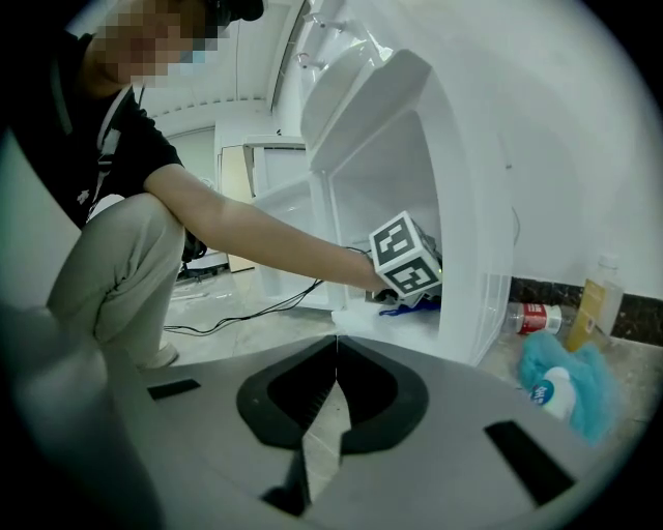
Q: For this image, is the cabinet seen at (x=466, y=207) less than 40 mm away from the camera?
(A) Yes
(B) No
A: B
Q: Straight-line distance, point (x=341, y=195) to point (x=313, y=204)?
(A) 179 mm
(B) 42 mm
(C) 68 mm
(D) 111 mm
A: C
Q: What depth would a depth sensor at the camera report for point (x=386, y=244)?
(A) 323 mm
(B) 912 mm
(C) 192 mm
(D) 543 mm
A: C
Q: Judging from the image, how far is point (x=407, y=240) from the cabinet seen at (x=466, y=207)?
(A) 37 mm
(B) 73 mm
A: B
Q: If I'm looking through this camera, how far away is point (x=313, y=204)?
(A) 114 mm
(B) 617 mm
(C) 351 mm
(D) 200 mm
A: C
